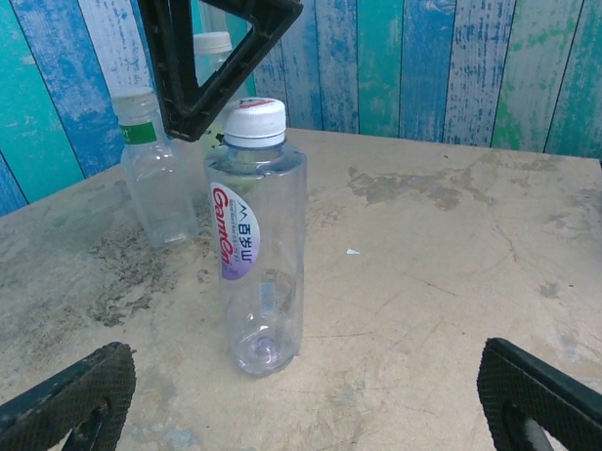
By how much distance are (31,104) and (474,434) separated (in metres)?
0.657

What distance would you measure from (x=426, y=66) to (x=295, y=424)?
1.976ft

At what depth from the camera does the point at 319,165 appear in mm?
587

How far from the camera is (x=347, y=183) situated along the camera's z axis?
0.528m

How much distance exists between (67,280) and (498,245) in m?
0.436

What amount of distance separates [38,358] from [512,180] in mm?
552

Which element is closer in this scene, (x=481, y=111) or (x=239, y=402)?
(x=239, y=402)

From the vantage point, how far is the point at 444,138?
2.248 feet

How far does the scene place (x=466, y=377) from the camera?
0.256m

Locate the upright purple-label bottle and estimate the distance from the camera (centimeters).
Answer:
(257,258), 21.5 centimeters

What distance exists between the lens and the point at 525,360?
0.077 m

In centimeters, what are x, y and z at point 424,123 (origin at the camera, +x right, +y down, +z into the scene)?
(22.4, -18.5, 68.9)

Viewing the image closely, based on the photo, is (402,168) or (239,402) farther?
(402,168)

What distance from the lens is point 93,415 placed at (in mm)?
83

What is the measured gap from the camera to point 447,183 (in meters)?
0.505

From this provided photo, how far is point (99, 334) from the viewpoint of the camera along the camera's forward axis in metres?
0.316

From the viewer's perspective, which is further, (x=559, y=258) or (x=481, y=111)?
(x=481, y=111)

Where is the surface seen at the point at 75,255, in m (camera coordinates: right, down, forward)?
(-0.251, 0.033, 0.422)
